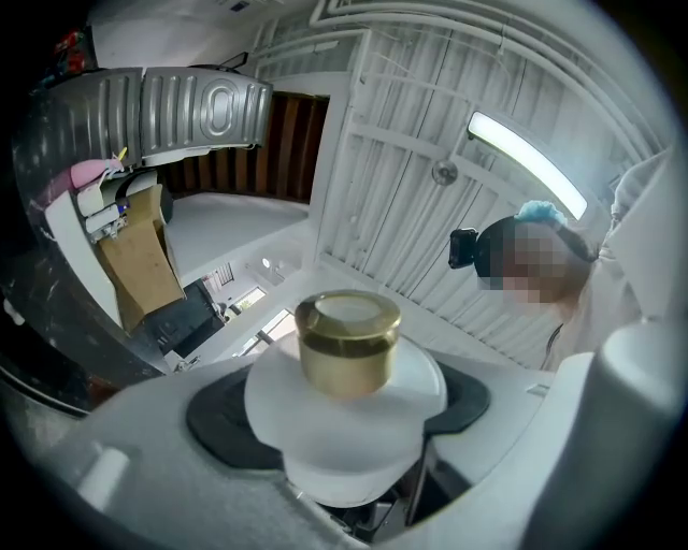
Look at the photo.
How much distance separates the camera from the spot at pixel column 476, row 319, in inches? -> Around 70.0 in.
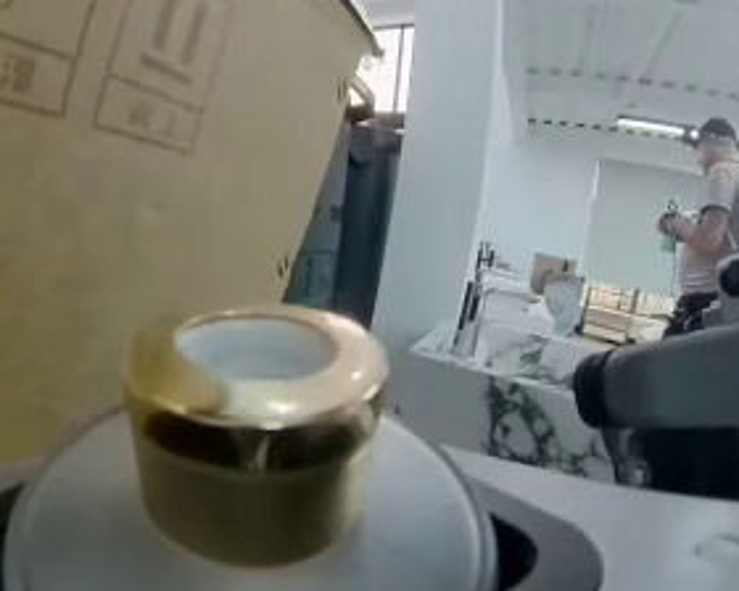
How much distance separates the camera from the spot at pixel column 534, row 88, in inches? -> Around 180.6 in.
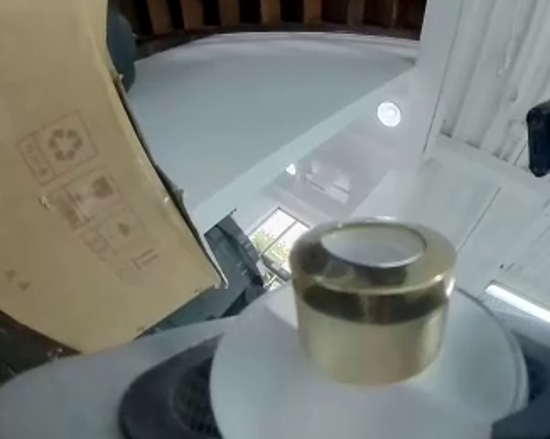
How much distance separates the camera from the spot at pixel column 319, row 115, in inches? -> Around 36.6 in.
